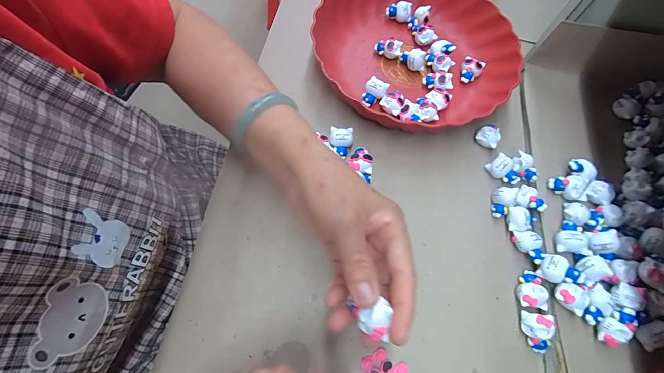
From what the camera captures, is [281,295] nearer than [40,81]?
No

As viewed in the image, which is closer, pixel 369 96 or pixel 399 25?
pixel 369 96

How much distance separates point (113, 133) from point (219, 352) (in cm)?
19.5

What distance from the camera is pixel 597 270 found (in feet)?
0.953

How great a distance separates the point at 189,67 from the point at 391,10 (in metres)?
0.291

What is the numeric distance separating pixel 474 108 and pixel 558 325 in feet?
0.796

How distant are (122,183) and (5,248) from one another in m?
0.074

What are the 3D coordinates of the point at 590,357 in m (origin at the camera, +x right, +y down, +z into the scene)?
(0.225, 0.149, 0.280)

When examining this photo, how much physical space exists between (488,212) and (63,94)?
1.231ft

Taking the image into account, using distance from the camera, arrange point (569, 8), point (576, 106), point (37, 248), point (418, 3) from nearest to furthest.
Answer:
point (37, 248) < point (569, 8) < point (576, 106) < point (418, 3)

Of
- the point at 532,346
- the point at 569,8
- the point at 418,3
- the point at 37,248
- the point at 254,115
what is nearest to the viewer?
the point at 37,248

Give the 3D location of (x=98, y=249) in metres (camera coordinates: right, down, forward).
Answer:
(-0.154, 0.042, 0.213)

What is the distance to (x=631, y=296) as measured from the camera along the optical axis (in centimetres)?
28.4

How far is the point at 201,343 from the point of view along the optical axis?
0.916 feet

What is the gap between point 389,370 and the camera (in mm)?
275

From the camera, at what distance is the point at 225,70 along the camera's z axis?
0.286 m

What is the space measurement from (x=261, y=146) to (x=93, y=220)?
0.411 feet

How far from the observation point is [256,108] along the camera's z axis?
26.3 centimetres

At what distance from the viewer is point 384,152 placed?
14.95 inches

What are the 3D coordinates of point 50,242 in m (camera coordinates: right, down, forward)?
(-0.159, 0.032, 0.182)

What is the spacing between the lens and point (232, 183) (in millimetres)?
345

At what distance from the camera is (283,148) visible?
249mm

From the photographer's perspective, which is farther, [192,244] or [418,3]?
[418,3]
